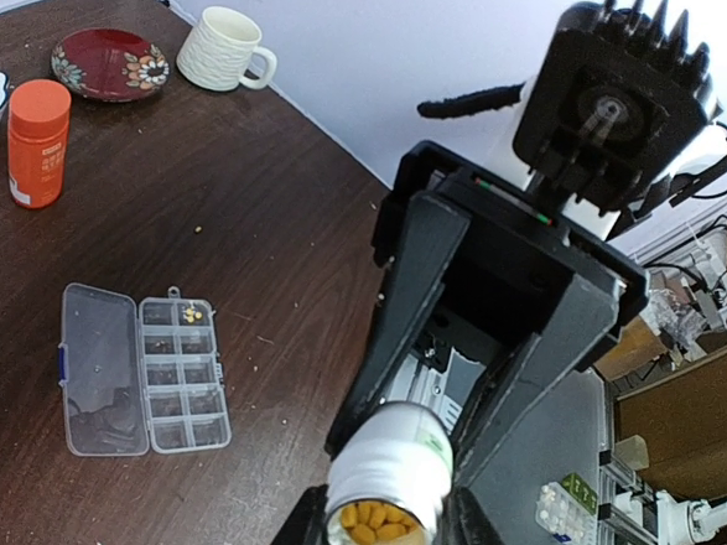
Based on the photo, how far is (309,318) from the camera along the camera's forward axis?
43.2 cm

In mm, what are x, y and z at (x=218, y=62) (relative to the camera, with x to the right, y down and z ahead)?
(-190, -274, 477)

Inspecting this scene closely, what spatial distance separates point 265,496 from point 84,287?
222 millimetres

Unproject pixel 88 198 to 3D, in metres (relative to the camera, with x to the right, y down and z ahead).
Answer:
(-0.264, -0.073, 0.338)

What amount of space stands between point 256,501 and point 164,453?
0.086 metres

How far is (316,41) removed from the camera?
1.952ft

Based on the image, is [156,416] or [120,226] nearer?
[156,416]

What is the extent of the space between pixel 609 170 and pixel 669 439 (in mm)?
2836

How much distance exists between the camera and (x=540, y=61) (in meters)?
0.501

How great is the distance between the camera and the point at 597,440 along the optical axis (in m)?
0.672

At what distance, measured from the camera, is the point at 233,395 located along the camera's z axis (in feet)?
1.114

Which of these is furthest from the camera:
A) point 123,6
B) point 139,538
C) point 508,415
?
point 123,6

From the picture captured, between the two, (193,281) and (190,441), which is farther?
(193,281)

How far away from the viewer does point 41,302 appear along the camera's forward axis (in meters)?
0.271

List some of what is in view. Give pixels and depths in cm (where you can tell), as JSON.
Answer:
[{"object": "orange bottle", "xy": [37, 140], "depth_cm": 24.1}, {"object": "clear pill box", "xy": [183, 374]}]

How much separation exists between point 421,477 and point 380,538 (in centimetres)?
1.5

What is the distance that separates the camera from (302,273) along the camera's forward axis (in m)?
0.457

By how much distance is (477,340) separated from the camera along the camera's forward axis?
158 millimetres
